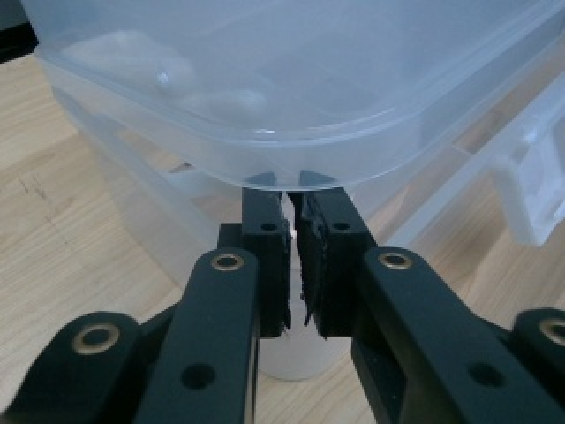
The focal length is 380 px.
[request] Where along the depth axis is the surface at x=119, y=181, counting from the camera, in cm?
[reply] 21.8 cm
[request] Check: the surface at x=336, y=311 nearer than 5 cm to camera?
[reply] no
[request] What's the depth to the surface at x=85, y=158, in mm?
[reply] 295 mm
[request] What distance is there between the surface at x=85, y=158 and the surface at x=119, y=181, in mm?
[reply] 102 mm
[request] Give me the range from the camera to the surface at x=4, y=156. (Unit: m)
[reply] 0.294 m
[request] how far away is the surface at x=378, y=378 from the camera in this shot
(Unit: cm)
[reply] 7.5 cm
